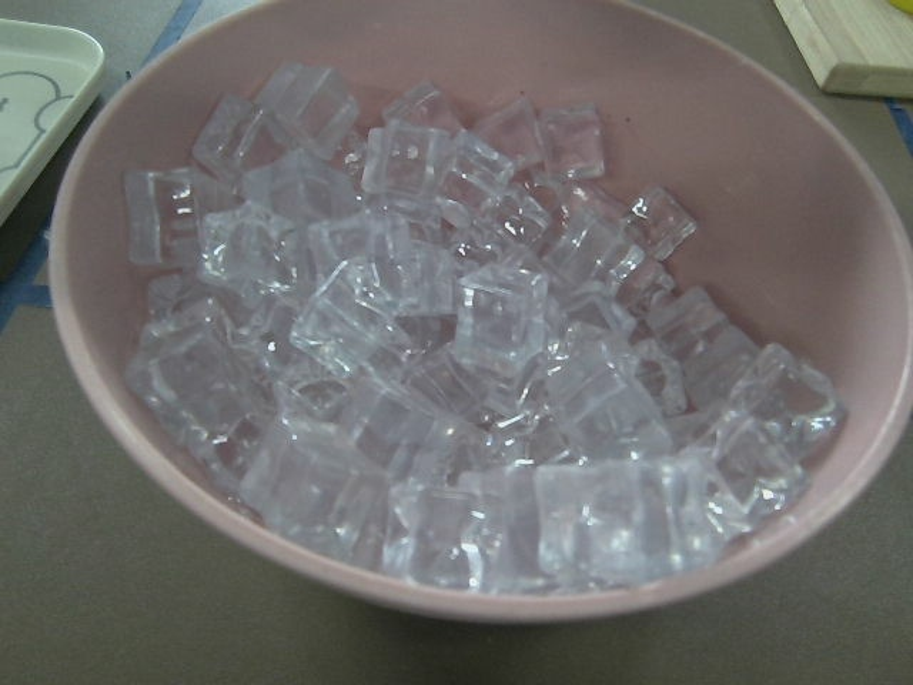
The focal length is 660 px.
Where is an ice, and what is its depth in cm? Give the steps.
Pixel: (308, 99)
Endpoints: (279, 69), (345, 133)
Span in pixels = √((345 − 279)² + (133 − 69)²) = 92 px
Real span ≈ 2.7 cm
Depth = focal length × real span ÷ span in pixels = 660 × 2.7 ÷ 92 = 19.4 cm
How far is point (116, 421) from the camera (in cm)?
11.3
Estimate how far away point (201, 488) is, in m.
0.110
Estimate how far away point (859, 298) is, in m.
0.177
